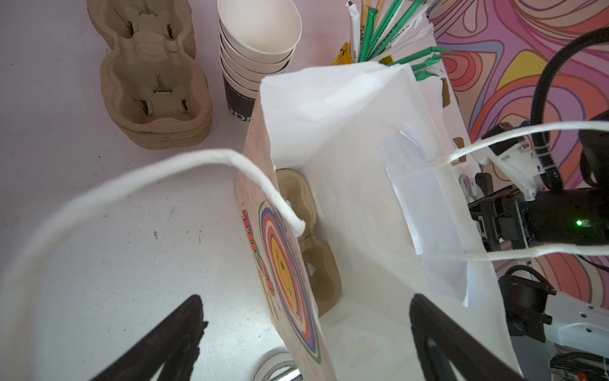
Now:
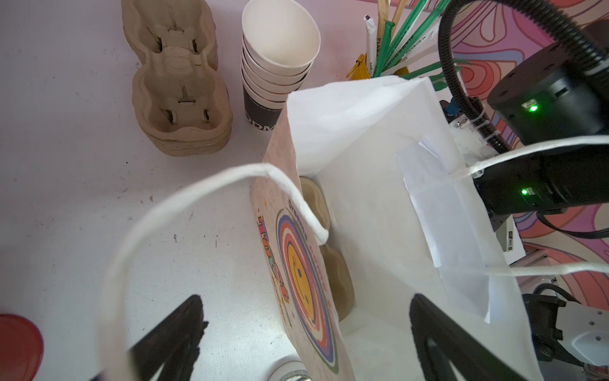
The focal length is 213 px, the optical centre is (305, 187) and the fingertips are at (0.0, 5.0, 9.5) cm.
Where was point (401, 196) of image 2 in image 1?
[384, 185]
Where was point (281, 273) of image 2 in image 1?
[266, 266]
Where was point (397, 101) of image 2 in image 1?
[379, 88]
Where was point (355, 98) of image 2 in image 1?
[335, 85]
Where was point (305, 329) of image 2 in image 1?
[291, 321]
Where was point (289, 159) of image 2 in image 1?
[265, 149]
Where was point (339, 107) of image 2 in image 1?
[319, 94]
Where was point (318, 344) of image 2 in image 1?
[303, 335]
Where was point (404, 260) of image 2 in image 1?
[388, 249]
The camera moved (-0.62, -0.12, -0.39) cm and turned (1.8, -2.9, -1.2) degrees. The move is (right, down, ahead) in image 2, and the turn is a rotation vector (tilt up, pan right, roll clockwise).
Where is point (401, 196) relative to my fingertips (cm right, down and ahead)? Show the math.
Same point in image 1: (384, 185)
Lens distortion: small
Corrected for the turn = (384, 185) rotated by (-1.8, 2.9, 1.2) degrees = (396, 194)
Shift in x = 396 - 401 = -5 px, too small to triangulate
Depth by eye ≈ 20.4 cm
Right of the camera ≈ 9.2 cm
Down from the camera ≈ 0.7 cm
From the fingertips = (right, down, depth) - fingertips = (9.2, 0.7, 20.4) - (0.0, 5.0, 9.5) = (9.2, -4.3, 10.9) cm
Would the fingertips close on that exact spot? no
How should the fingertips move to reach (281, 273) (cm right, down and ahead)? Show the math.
Same point in image 1: (266, 266)
Lens distortion: small
Corrected for the turn = (266, 266) rotated by (-1.8, 2.9, 1.2) degrees = (275, 272)
Shift in x = 275 - 281 = -6 px, too small to triangulate
Depth by eye ≈ 23.7 cm
Right of the camera ≈ -2.7 cm
Down from the camera ≈ 8.9 cm
From the fingertips = (right, down, depth) - fingertips = (-2.7, 8.9, 23.7) - (0.0, 5.0, 9.5) = (-2.7, 3.9, 14.2) cm
Would the fingertips close on that exact spot? no
